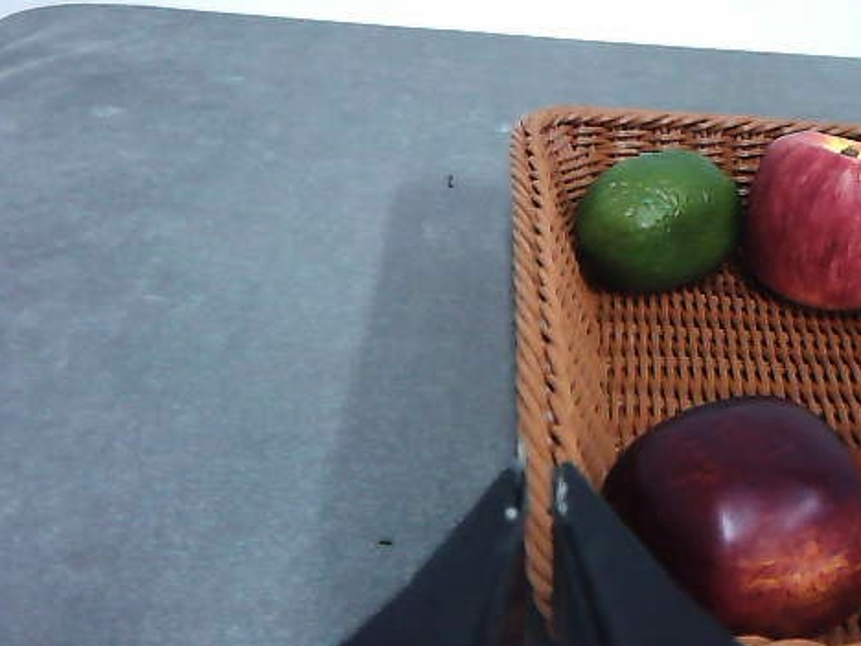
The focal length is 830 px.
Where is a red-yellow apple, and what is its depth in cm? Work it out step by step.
Position in the image: (838, 216)
Edge pixels: (817, 306), (851, 141)
Size in the image = √((851 - 817)² + (306 - 141)²) = 168 px
Real size ≈ 6.8 cm
Distance = focal length × real size / size in the image = 830 × 6.8 / 168 = 33.6 cm
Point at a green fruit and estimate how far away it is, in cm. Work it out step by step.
Position in the image: (657, 221)
Edge pixels: (576, 219), (738, 219)
Size in the image = 738 - 576 = 162 px
Real size ≈ 7.1 cm
Distance = focal length × real size / size in the image = 830 × 7.1 / 162 = 36.4 cm
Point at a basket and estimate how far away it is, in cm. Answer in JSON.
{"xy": [608, 363], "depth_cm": 32.0}
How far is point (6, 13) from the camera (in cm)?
69.0
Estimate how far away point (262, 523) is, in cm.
26.0
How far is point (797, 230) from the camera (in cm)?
33.5
